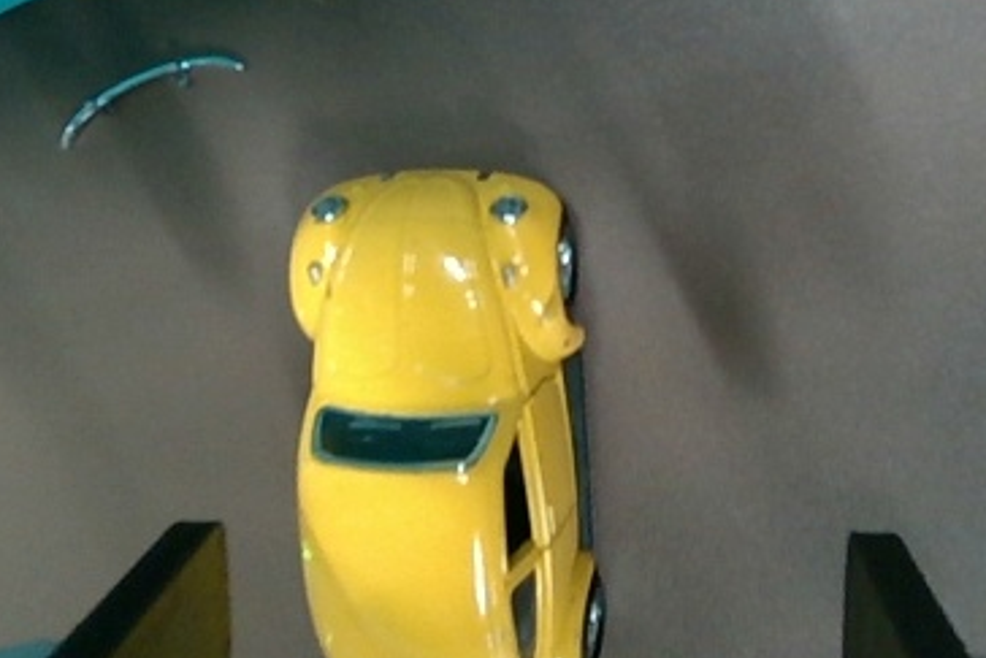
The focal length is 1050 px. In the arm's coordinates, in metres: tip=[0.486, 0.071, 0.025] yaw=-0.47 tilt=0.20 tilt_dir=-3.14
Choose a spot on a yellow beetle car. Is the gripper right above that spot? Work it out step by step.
Yellow beetle car: at (442, 448)
Where the gripper would land: (558, 544)
Gap right in the image ≈ -0.016 m
Gap up in the image ≈ 0.021 m
Image right, in the arm's axes = (cos(yaw), sin(yaw)) = (cos(-0.47), sin(-0.47)) = (0.892, -0.453)
Image up, in the arm's axes = (-sin(yaw), cos(yaw)) = (0.453, 0.892)
Move = gap right × image right + gap up × image up = -0.016 × (0.892, -0.453) + 0.021 × (0.453, 0.892) = (-0.005, 0.026) m
Target = tip + move = (0.486, 0.071) + (-0.005, 0.026) = (0.481, 0.097) m
Distance to move = √((-0.005)² + 0.026²) = 0.026 m
Lined up (within 0.02 m)? 0.026 ≥ 0.02, so no
